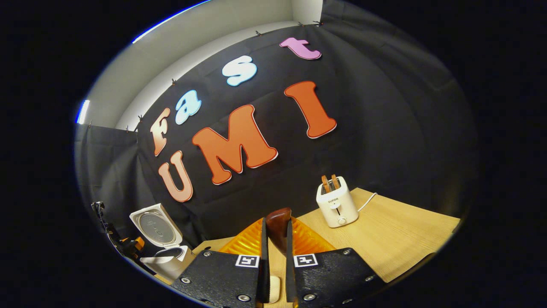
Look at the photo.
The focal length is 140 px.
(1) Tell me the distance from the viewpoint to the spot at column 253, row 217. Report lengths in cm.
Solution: 65.1 cm
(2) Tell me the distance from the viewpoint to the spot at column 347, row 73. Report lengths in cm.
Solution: 52.0 cm
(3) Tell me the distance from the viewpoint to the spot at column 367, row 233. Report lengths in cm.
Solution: 29.4 cm
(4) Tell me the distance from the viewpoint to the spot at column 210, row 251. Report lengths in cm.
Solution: 6.1 cm
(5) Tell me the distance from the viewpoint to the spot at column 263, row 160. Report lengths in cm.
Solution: 59.3 cm
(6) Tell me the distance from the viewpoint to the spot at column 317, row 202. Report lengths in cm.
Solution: 44.5 cm
